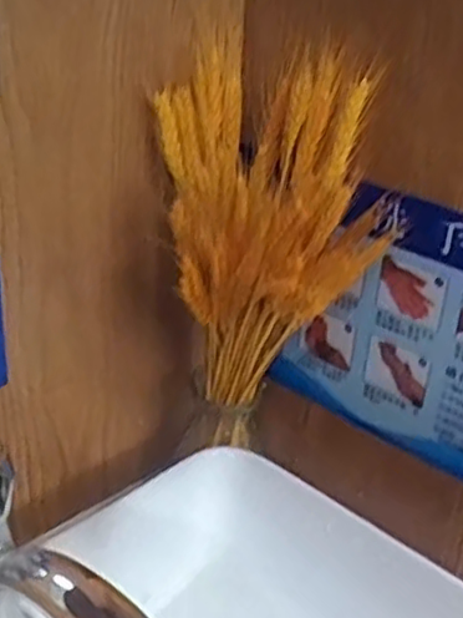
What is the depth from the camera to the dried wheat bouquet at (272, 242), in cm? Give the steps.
Edge pixels: (211, 39), (246, 447)
Physical span across the line of sight ≈ 29.3 cm
Apparent span = sqrt((246 - 211)^2 + (447 - 39)^2) = 409 px
Focal length ≈ 780 px
Distance = focal length * physical span / apparent span = 780 * 29.3 / 409 = 55.9 cm
